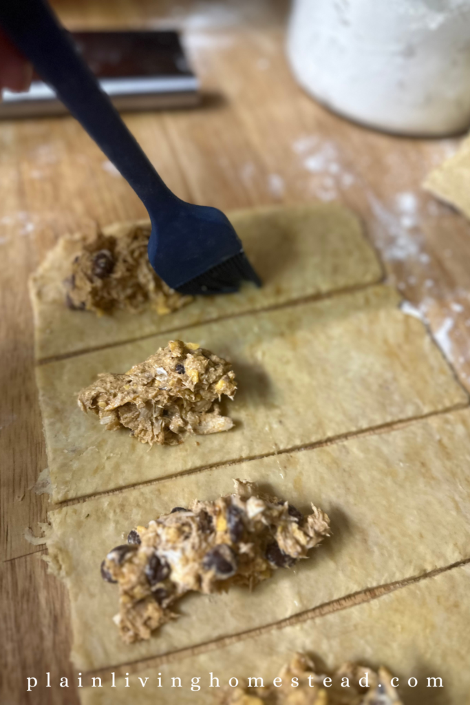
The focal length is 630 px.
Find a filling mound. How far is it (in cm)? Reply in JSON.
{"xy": [206, 554], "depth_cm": 21.7}
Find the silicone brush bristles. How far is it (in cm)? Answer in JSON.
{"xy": [222, 277], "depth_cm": 27.6}
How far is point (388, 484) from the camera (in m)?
0.25
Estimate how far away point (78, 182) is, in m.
0.33
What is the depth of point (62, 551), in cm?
23.2
